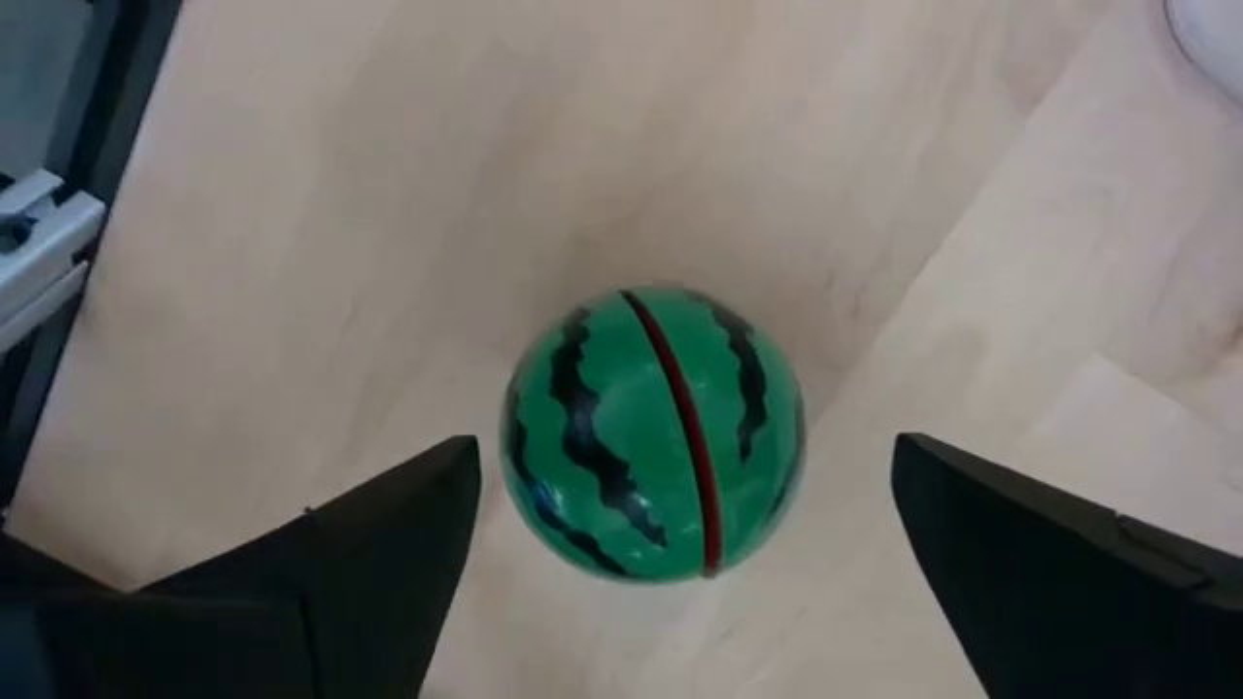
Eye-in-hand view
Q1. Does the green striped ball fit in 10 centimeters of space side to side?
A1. yes

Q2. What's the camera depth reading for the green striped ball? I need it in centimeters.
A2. The range from the camera to the green striped ball is 10.0 centimeters.

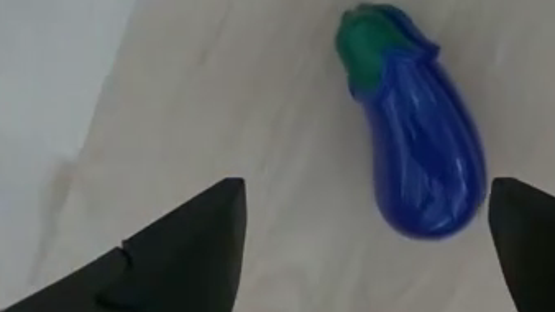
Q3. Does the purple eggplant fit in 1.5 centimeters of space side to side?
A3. no

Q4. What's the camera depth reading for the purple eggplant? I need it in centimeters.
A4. The range from the camera to the purple eggplant is 15.9 centimeters.

